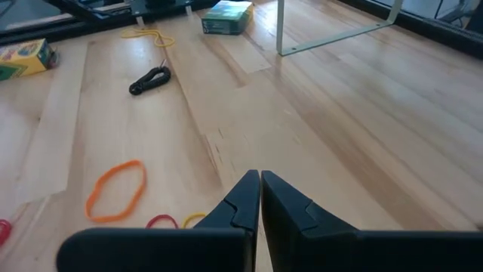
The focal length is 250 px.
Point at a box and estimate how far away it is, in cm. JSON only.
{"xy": [227, 19], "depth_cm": 43.4}
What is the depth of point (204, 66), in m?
0.38
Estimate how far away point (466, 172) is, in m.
0.21
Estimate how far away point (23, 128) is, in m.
0.31
